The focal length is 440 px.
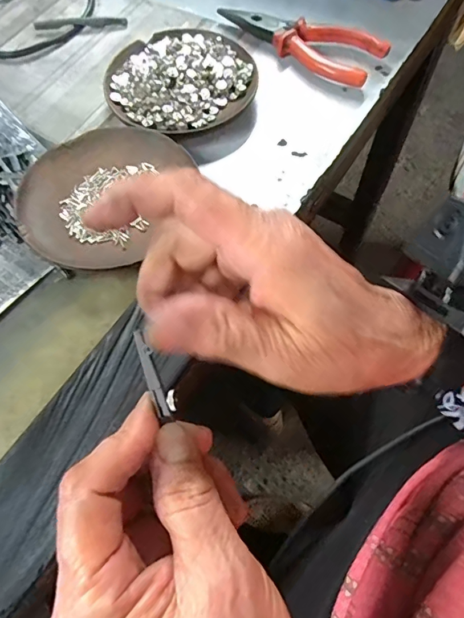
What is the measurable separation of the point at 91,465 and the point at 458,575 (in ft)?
0.614

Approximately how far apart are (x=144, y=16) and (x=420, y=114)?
115.4 centimetres

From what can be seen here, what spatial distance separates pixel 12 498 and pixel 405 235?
108.3cm

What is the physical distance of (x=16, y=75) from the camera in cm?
36.4

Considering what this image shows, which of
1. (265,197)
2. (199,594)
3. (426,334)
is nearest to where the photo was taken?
(199,594)

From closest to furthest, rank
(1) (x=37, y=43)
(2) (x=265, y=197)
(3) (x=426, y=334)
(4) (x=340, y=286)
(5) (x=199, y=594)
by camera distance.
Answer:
(5) (x=199, y=594) → (4) (x=340, y=286) → (3) (x=426, y=334) → (2) (x=265, y=197) → (1) (x=37, y=43)

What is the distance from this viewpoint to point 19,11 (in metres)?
0.405

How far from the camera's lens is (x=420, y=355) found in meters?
0.181

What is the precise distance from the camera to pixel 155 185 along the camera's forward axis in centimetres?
15.2

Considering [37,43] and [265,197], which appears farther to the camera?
[37,43]

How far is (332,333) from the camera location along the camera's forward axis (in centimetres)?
16.0

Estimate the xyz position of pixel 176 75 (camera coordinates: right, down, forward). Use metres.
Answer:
(-0.040, -0.172, 0.326)

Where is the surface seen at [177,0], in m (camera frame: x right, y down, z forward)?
(-0.050, -0.284, 0.406)

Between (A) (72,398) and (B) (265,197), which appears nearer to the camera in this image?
(A) (72,398)

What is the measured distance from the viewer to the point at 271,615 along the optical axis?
14.4 centimetres

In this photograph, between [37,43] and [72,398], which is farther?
[37,43]

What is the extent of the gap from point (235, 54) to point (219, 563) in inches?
13.69

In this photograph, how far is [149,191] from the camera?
6.02 inches

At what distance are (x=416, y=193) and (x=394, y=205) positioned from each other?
7.6cm

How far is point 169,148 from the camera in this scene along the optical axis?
0.300m

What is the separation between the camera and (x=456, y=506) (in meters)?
0.261

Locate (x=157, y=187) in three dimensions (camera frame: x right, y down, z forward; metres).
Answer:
(-0.026, -0.042, 0.152)

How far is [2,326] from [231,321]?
0.173 metres
